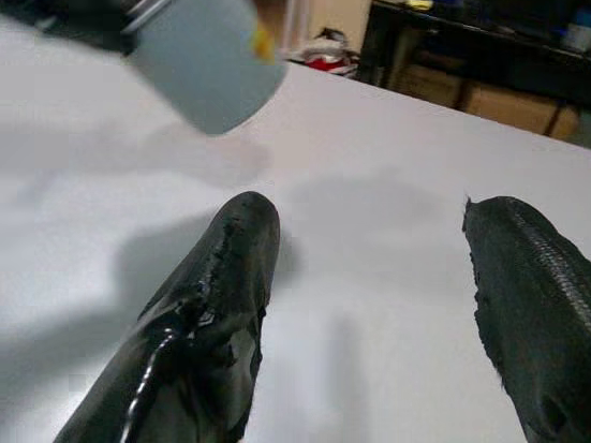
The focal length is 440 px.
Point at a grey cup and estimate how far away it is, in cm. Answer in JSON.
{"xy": [205, 43], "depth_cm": 24.1}
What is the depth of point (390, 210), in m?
0.36
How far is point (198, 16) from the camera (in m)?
0.23
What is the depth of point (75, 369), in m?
0.20
